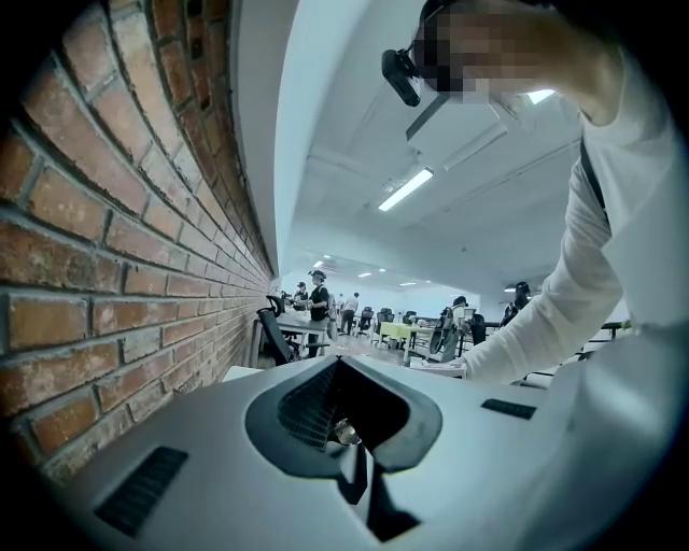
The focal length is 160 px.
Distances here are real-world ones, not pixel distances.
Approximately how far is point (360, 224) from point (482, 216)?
2911 millimetres

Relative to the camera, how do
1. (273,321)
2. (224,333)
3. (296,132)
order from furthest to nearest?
1. (273,321)
2. (224,333)
3. (296,132)

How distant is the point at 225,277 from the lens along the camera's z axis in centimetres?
61.5

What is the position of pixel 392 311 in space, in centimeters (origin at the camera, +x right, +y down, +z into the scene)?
(150.0, 112.0, 490.6)

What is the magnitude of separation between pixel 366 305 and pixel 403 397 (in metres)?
5.012

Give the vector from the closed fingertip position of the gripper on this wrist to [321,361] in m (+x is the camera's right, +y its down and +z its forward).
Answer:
(-0.023, 0.003, -0.011)

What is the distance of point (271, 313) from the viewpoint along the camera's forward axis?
139.3cm

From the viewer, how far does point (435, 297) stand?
16.131 feet

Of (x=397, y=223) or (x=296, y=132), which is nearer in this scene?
(x=296, y=132)

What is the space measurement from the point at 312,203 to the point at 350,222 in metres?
0.967

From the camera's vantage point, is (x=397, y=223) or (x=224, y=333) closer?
(x=224, y=333)

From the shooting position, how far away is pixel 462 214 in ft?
10.088

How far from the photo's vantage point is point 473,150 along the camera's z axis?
1.302m

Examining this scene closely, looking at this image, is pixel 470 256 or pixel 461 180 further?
pixel 470 256

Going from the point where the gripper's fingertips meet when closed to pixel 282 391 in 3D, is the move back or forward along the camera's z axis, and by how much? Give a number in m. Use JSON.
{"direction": "back", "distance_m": 0.047}

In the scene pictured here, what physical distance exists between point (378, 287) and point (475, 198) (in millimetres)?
3467

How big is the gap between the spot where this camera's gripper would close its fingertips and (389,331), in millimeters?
4879

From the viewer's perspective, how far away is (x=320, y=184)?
279.3cm

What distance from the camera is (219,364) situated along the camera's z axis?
23.96 inches

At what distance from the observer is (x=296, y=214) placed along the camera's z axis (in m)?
3.418

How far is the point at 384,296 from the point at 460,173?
379.0 cm

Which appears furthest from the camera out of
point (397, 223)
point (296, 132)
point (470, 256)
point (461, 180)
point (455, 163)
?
point (470, 256)

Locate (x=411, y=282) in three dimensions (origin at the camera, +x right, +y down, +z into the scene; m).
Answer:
(2.167, 0.216, 5.005)

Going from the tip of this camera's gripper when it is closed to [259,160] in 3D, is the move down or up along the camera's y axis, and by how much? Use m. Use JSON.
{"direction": "up", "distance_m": 0.409}

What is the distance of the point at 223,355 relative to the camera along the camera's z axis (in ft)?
2.218

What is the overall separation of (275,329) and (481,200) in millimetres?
4016

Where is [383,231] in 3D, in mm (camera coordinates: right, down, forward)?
(993, -1108, 3959)
